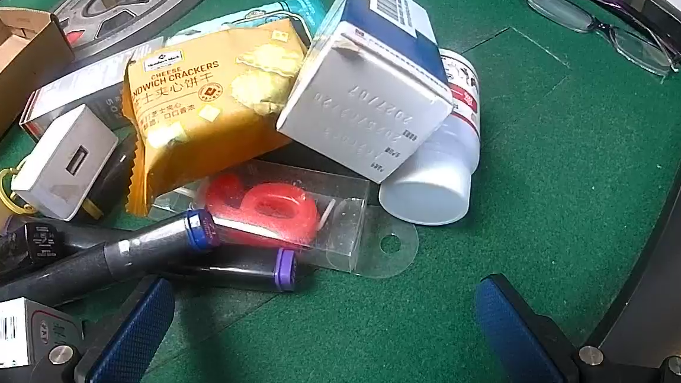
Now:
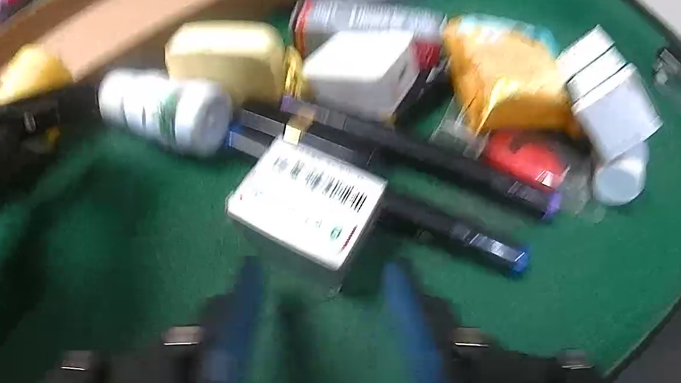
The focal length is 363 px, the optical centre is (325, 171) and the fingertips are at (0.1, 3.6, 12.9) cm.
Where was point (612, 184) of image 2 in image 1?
[413, 208]
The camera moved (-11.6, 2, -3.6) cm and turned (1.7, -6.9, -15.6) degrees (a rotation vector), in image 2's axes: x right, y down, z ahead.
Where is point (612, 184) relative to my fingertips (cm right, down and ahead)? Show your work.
In image 1: (413, 208)
Lens distortion: too large to triangulate
Depth by eye ≈ 14.6 cm
Right of the camera ≈ 15.0 cm
Down from the camera ≈ 0.7 cm
From the fingertips = (right, down, depth) - fingertips = (15.0, 0.7, 14.6) - (0.1, 3.6, 12.9) = (14.9, -2.9, 1.7) cm
Is that point where the fingertips would close? no
